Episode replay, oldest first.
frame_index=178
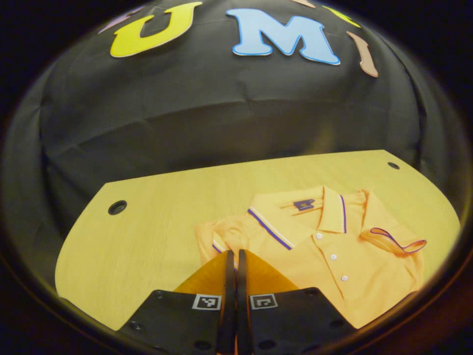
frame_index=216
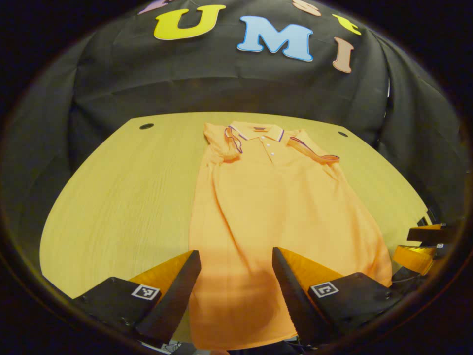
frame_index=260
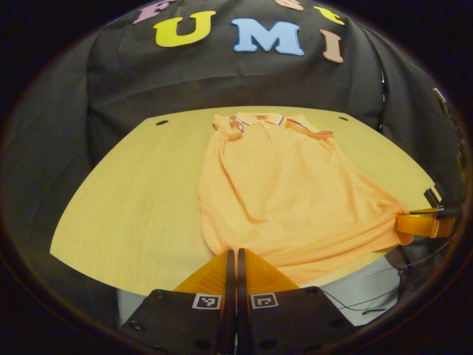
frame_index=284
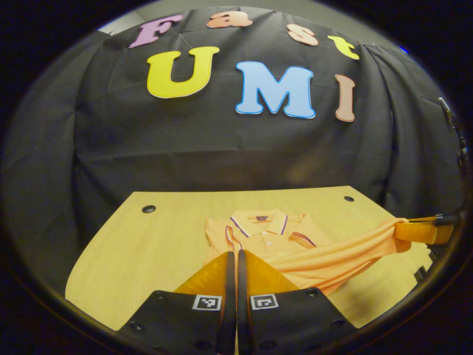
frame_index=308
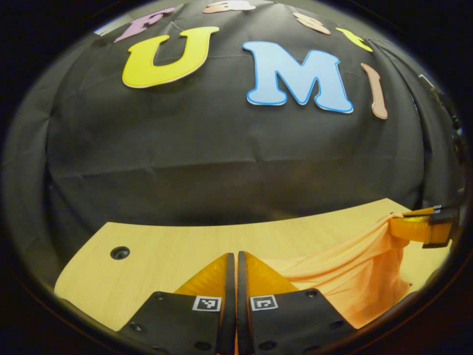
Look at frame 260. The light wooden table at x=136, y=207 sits 23 cm from the camera.
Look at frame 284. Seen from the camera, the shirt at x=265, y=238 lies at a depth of 41 cm.
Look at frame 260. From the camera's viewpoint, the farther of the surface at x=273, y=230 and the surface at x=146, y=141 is the surface at x=146, y=141.
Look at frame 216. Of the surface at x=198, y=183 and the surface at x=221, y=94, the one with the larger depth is the surface at x=221, y=94.
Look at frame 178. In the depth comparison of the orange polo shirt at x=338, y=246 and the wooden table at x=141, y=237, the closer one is the orange polo shirt.
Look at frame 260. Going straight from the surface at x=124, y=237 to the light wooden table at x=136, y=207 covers 7 cm.
